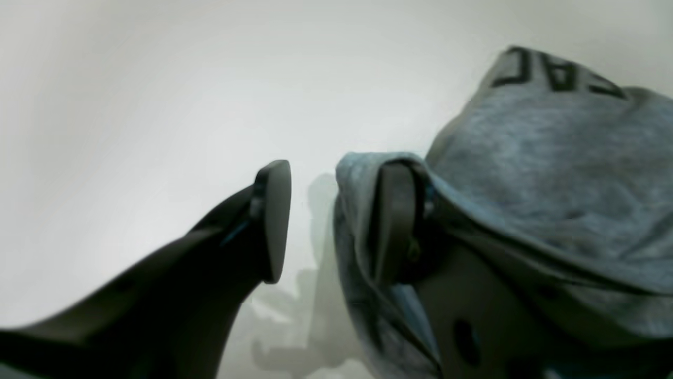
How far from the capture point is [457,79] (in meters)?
0.200

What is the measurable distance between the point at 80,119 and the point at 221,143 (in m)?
0.098

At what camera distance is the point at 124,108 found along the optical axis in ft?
0.632

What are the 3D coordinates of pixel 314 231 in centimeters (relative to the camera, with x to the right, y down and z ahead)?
(-1.9, 2.6, 19.2)

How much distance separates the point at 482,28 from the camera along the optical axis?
0.201 metres

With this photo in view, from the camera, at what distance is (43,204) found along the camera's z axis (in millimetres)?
191

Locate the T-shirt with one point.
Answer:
(525,158)

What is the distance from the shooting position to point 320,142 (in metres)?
0.196

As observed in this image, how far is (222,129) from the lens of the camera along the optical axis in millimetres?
194

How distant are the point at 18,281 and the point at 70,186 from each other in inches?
3.00

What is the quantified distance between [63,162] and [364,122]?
0.207 meters

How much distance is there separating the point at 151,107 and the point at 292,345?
186 millimetres

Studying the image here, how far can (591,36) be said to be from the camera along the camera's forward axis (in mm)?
203

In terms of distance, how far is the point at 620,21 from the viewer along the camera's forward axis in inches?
8.07

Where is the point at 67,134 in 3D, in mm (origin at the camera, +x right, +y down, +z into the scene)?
(-187, -40, 192)
